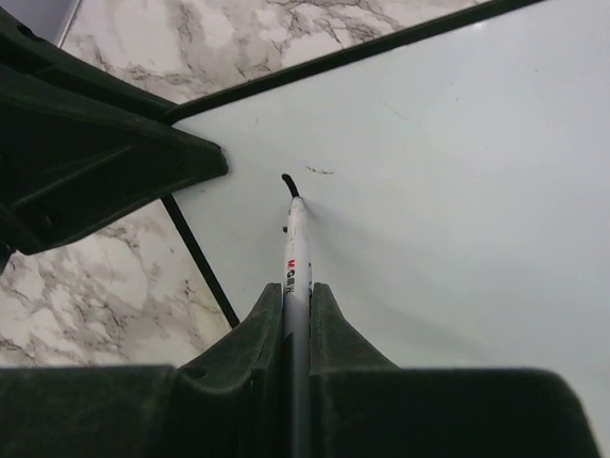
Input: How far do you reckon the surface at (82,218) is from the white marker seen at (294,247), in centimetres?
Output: approx. 8.8 centimetres
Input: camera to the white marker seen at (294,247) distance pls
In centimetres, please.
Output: approx. 15.9 centimetres
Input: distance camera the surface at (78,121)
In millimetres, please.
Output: approx. 148 millimetres
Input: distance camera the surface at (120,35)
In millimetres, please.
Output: approx. 432 millimetres
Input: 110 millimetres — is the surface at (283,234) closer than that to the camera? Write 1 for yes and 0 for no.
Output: 0
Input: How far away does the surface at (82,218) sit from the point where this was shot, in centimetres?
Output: approx. 17.2 centimetres
